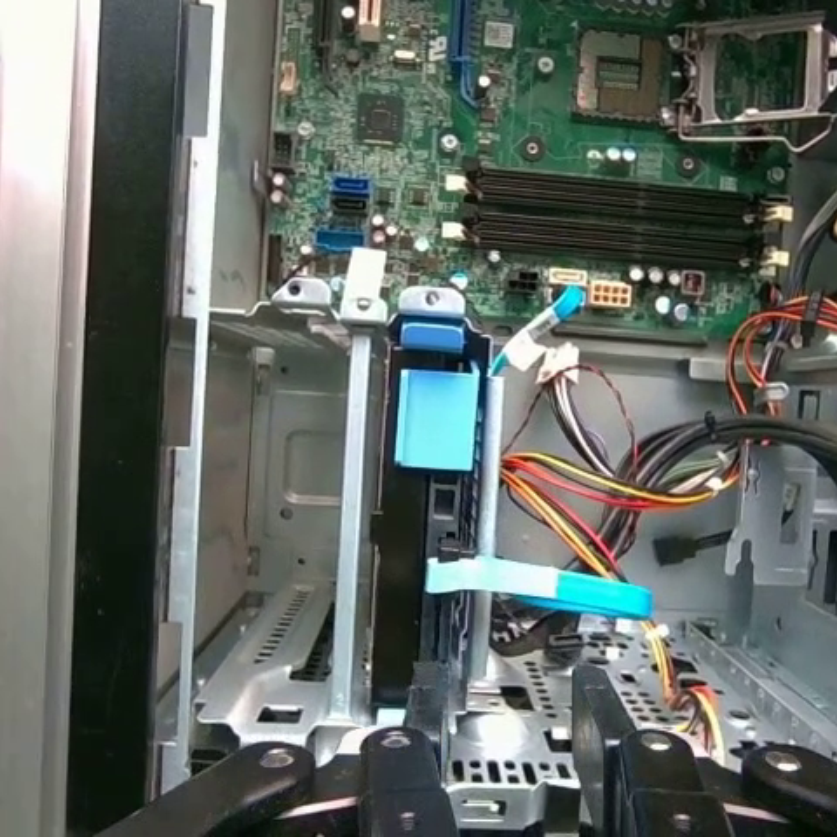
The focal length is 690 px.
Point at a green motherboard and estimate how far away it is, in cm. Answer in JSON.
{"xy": [435, 91], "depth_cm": 31.9}
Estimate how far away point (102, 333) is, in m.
0.162
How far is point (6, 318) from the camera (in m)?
0.329
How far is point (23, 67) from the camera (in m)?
0.323
